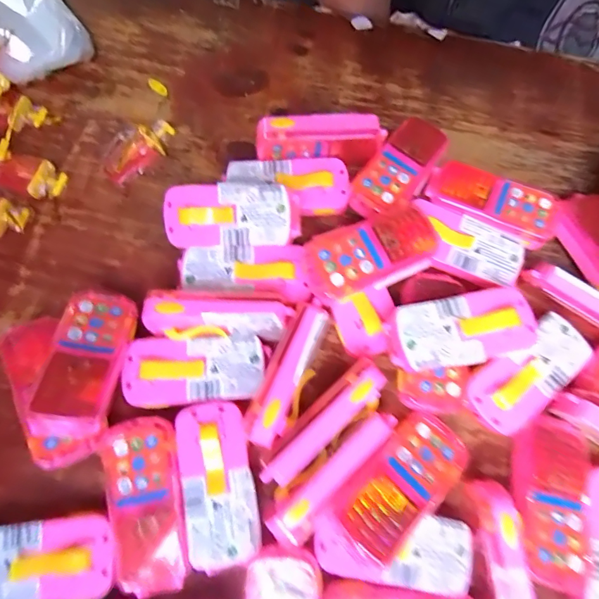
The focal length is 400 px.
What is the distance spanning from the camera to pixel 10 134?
1.088 feet

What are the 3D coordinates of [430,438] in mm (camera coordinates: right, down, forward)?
(88, 93, 269)

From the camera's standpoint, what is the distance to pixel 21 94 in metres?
0.342

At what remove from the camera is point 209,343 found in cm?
28.6

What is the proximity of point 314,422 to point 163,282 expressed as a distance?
0.550 ft

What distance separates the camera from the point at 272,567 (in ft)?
0.809

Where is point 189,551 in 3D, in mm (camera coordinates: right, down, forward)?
(-69, 157, 249)

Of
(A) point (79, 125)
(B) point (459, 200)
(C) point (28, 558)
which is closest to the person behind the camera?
(C) point (28, 558)

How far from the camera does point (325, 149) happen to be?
0.326m

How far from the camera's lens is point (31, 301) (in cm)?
31.1

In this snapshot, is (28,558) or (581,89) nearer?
(28,558)

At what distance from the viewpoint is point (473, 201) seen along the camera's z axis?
0.317 metres

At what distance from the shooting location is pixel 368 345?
0.947 ft

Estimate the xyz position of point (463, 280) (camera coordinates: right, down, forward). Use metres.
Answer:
(0.123, -0.014, 0.301)

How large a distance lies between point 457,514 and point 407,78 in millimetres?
366

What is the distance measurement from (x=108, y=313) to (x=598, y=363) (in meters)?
0.351

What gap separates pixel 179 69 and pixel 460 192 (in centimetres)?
27.6

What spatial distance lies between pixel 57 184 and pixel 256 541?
0.305 metres

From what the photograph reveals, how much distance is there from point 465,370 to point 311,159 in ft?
0.658

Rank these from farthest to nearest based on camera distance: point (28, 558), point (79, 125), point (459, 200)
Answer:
point (79, 125) > point (459, 200) > point (28, 558)

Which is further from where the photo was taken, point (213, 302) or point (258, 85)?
point (258, 85)

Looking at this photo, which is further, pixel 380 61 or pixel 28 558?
pixel 380 61

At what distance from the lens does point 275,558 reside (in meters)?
0.248
